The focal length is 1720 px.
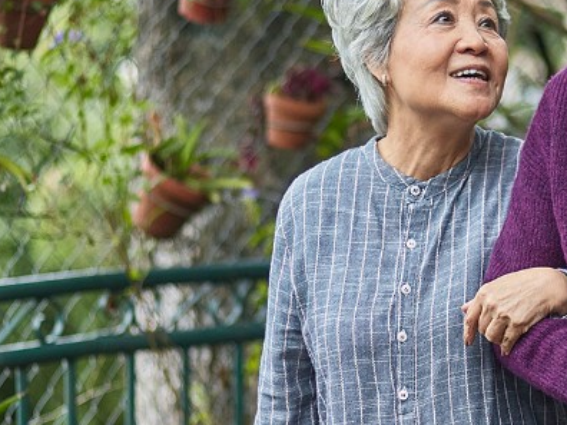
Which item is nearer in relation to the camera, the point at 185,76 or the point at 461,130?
the point at 461,130

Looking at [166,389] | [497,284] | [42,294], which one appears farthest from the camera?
[166,389]

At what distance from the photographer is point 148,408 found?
508 centimetres

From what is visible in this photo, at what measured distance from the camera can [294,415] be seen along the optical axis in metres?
2.46

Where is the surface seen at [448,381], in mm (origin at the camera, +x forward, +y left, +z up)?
(2332, -226, -231)

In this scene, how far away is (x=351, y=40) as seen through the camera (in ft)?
7.98

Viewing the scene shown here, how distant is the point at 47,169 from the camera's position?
4.92 m

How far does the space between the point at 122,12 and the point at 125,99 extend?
22 cm

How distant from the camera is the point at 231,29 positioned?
16.3 feet

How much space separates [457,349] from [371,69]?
0.42m

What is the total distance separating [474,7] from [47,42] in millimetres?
1965

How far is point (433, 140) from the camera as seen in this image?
243cm

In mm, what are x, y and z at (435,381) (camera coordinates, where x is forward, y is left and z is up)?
(2333, -208, -231)

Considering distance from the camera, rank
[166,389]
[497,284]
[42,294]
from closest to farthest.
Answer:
[497,284], [42,294], [166,389]

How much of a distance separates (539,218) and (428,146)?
0.22 m

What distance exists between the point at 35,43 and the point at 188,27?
106cm

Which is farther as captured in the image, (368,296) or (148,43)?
(148,43)

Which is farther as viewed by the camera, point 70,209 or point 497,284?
point 70,209

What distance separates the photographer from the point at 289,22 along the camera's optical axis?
5078 mm

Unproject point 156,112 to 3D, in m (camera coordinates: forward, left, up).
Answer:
(4.70, 0.34, 0.27)

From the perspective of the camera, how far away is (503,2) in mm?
2461

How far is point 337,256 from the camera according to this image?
2.42m

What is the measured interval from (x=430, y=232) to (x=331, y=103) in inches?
97.2
